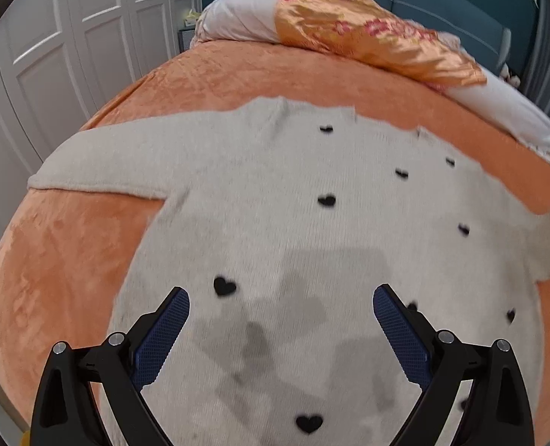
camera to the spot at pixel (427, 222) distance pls Estimated at 23.0 centimeters.
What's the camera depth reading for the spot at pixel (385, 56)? The spot at pixel (385, 56) sits about 53.5 centimeters away.
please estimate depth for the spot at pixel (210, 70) It's roughly 46.2 centimeters from the lens.
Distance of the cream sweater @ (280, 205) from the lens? 23.1 centimeters, roughly.
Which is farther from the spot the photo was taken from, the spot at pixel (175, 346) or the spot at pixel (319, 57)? It's the spot at pixel (319, 57).
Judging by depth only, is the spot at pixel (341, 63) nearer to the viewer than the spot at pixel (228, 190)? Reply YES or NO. NO
